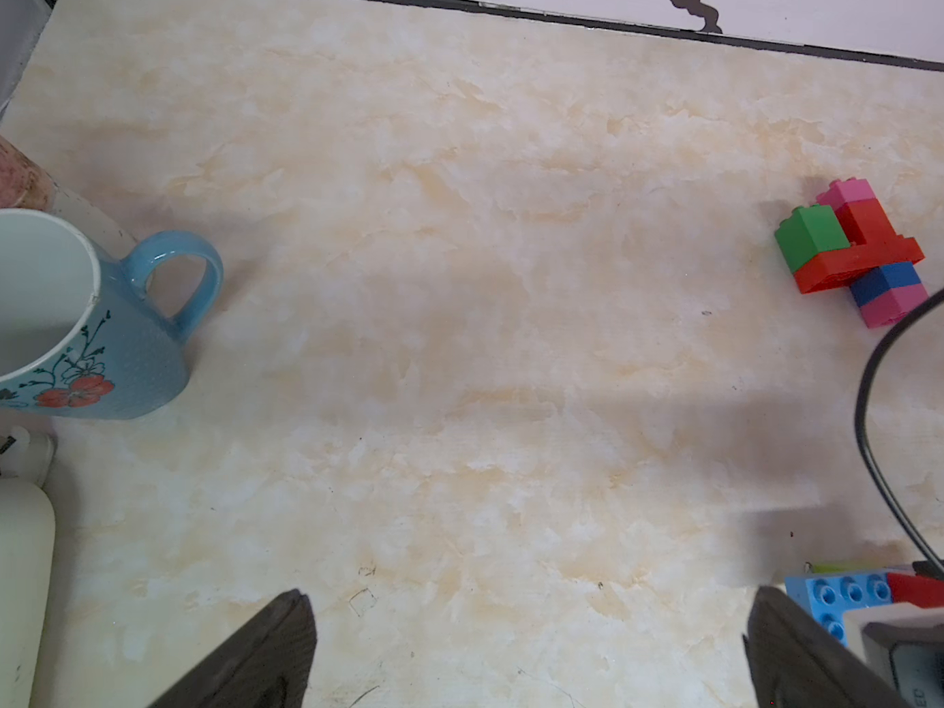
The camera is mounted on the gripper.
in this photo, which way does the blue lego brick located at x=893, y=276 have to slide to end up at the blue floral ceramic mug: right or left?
left
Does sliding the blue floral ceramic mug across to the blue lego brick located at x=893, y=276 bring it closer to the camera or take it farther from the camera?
farther
